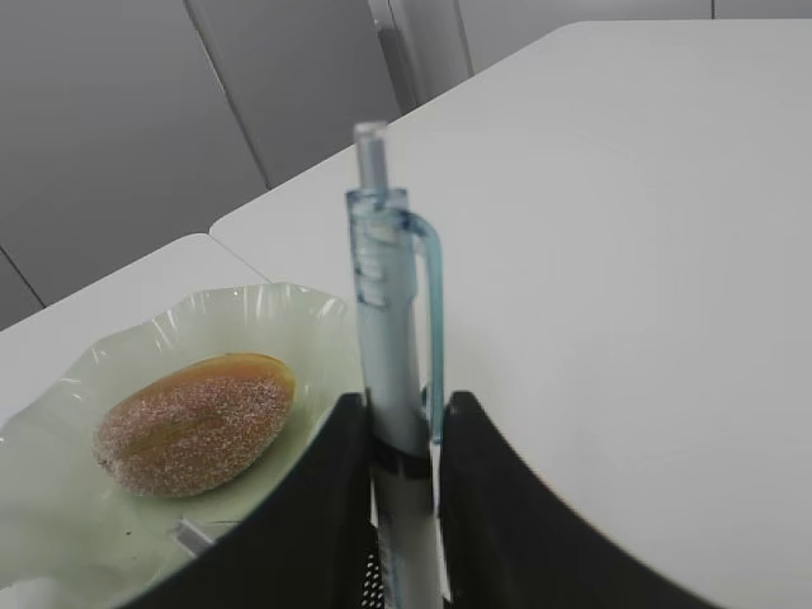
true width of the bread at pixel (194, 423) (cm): 6.5
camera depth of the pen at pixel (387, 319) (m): 0.104
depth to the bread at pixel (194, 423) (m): 0.324
